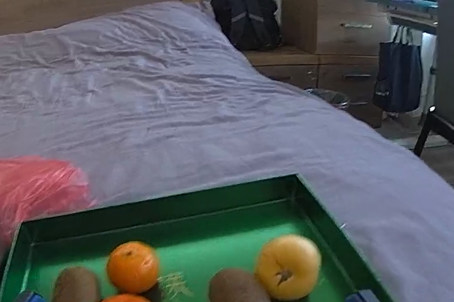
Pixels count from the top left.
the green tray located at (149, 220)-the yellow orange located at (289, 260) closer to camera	yellow orange
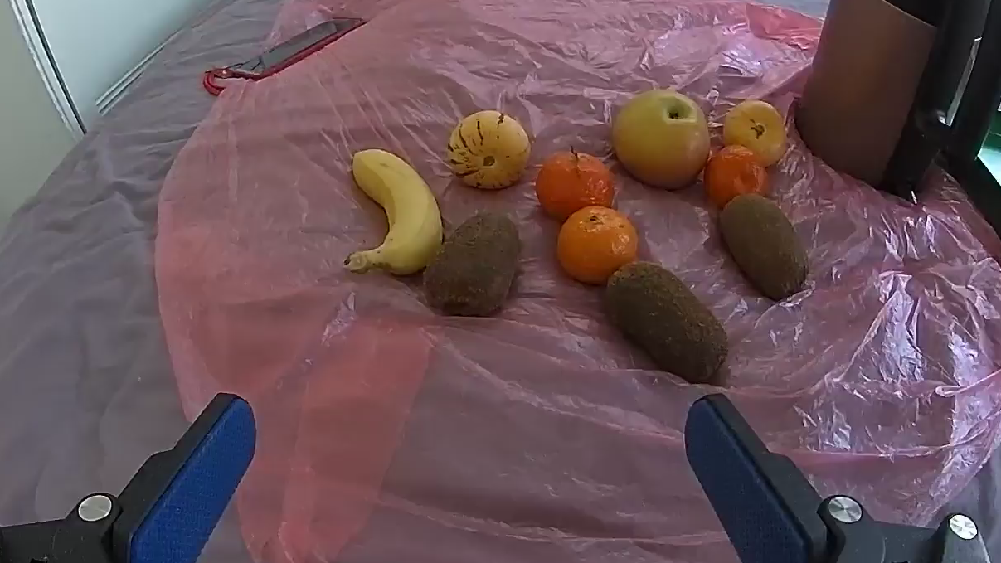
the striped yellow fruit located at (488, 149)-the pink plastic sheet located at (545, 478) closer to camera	pink plastic sheet
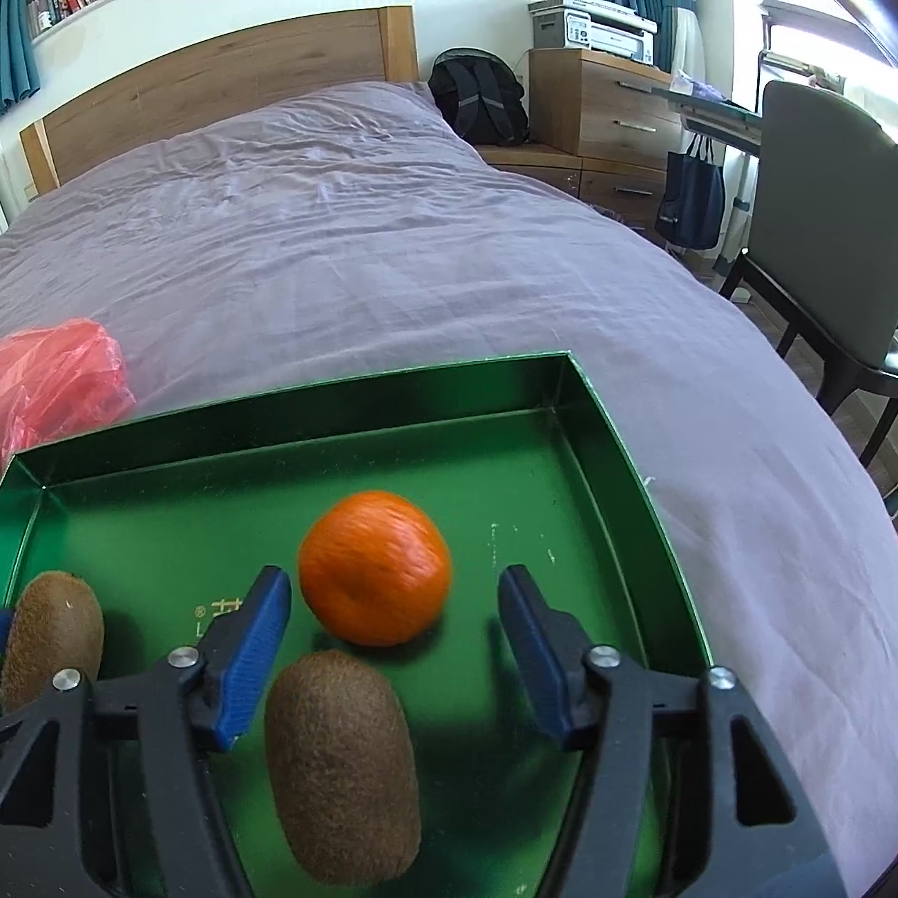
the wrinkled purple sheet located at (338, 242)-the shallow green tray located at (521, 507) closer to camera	shallow green tray
